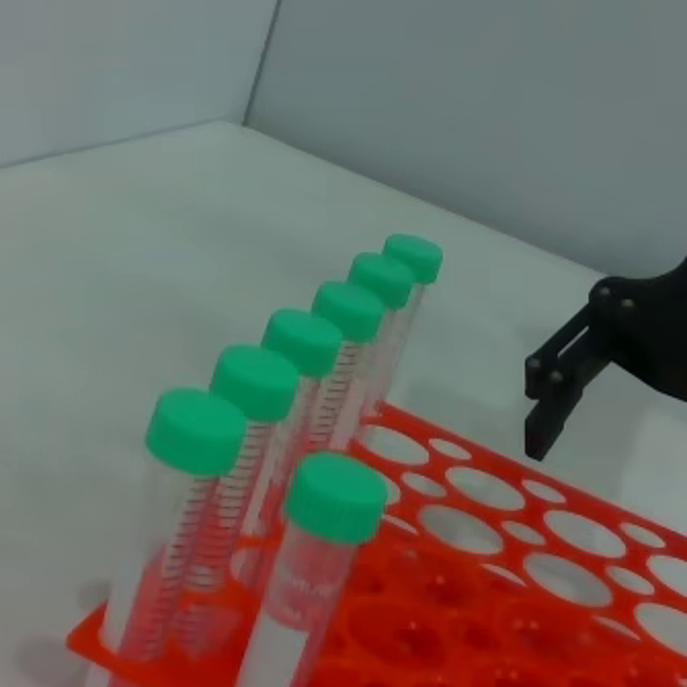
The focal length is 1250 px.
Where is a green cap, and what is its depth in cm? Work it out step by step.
Location: (335, 497)
Edge pixels: (292, 483), (381, 513)
Size in pixels = √((381 − 292)² + (513 − 483)²) = 94 px
Physical size ≈ 2.0 cm
Depth = focal length × physical size ÷ size in pixels = 1250 × 2.0 ÷ 94 = 26.6 cm
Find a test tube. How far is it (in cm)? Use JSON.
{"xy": [193, 435], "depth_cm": 26.6}
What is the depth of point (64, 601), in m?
0.397
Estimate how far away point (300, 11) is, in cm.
94.9
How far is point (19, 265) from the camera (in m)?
0.619
